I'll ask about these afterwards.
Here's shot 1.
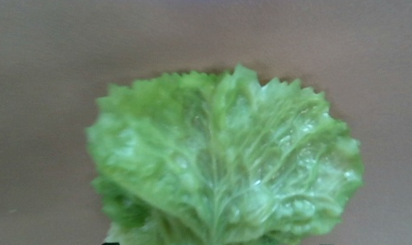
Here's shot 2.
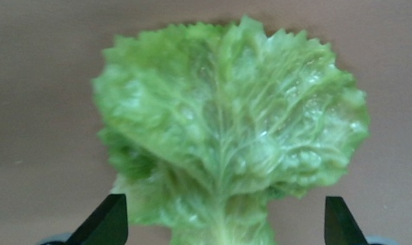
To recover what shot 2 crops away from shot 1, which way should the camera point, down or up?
Up.
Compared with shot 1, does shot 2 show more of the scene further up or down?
Down.
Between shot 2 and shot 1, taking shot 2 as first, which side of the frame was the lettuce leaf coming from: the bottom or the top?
The top.
